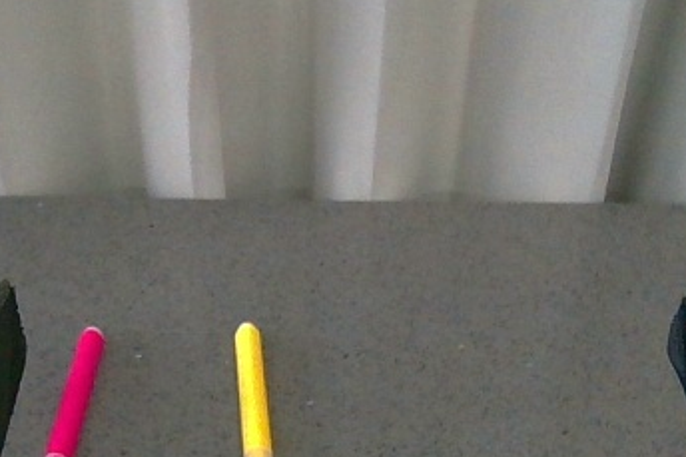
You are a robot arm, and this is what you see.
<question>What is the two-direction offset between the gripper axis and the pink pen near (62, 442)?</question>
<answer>It's 12.0 centimetres left and 28.7 centimetres down.</answer>
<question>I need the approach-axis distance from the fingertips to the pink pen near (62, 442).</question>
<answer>Around 20.8 centimetres to go.</answer>
